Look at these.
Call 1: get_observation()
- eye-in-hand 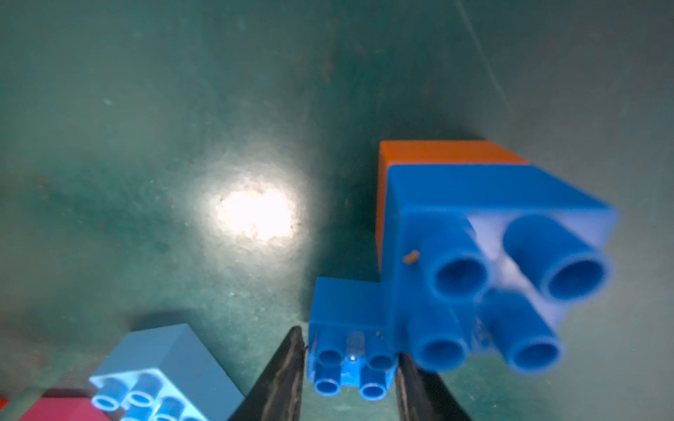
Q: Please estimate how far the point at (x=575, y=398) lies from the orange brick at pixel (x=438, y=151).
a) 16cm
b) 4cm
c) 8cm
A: a)
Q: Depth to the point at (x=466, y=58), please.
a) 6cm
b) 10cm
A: a)
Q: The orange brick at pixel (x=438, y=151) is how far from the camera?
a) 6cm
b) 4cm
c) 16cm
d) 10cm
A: a)
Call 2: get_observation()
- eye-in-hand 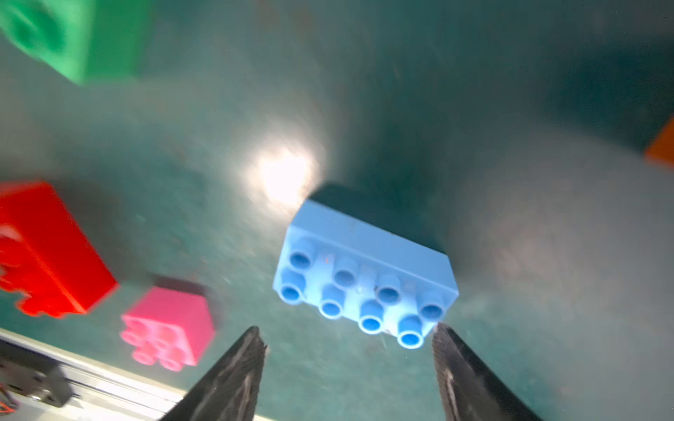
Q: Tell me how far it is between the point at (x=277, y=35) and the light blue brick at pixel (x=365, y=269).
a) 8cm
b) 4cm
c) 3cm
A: a)
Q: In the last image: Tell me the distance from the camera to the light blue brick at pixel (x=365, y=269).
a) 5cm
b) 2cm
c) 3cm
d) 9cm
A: d)
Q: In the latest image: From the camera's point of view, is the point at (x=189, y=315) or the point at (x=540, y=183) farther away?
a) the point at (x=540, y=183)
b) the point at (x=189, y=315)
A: b)
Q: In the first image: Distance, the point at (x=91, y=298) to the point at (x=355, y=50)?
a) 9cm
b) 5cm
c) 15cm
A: c)
